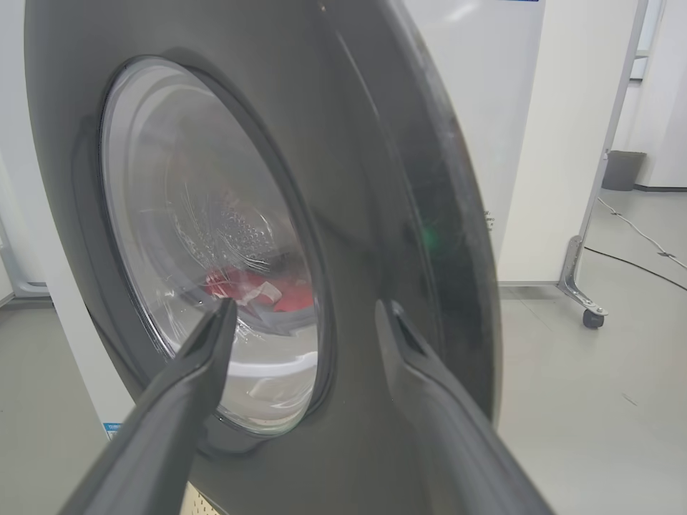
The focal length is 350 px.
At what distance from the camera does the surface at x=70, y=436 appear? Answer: 52.9 cm
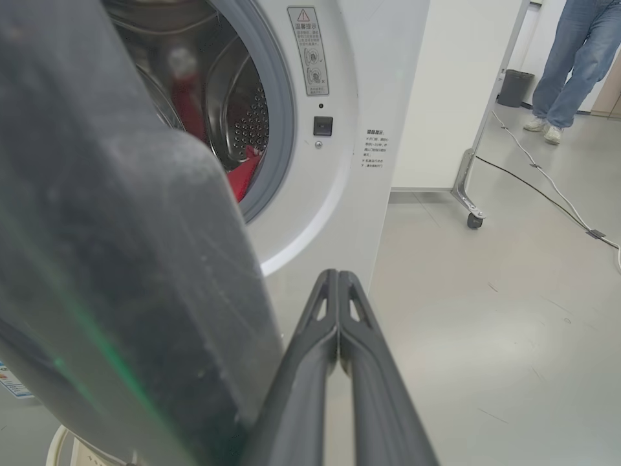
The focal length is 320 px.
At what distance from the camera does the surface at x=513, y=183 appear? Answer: 139.4 cm
